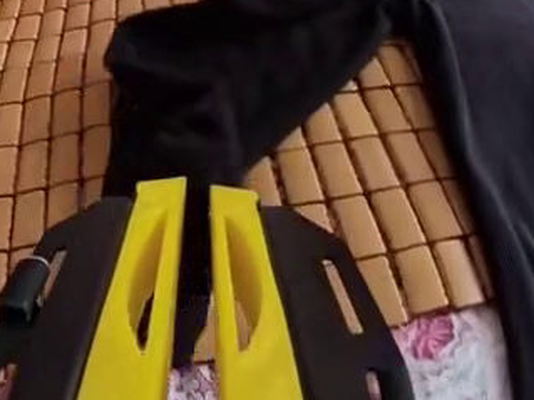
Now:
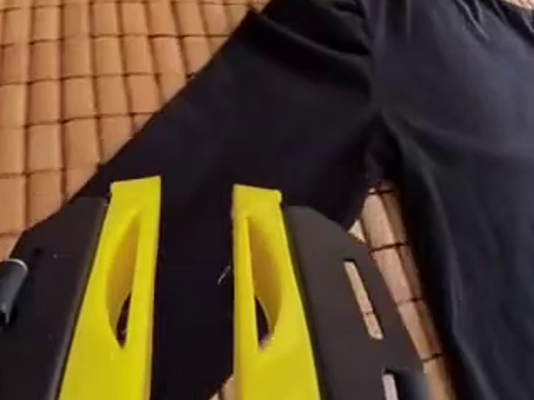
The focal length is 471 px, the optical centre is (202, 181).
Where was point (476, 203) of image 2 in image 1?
[488, 54]
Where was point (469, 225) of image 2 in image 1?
[480, 72]
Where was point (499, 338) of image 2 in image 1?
[526, 174]
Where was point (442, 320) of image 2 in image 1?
[449, 150]
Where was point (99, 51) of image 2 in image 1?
out of view
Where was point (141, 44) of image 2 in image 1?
out of view
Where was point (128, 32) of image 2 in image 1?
out of view
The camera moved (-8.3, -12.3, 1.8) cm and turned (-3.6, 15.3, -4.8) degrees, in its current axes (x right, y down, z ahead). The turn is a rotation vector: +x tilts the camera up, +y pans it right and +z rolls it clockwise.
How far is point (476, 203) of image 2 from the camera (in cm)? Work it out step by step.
In image 1: (488, 54)
Lens distortion: too large to triangulate
Depth by eye ~ 34.7 cm
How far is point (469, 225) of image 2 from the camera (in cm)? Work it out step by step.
In image 1: (480, 72)
Lens distortion: too large to triangulate
Depth by eye ~ 33.5 cm
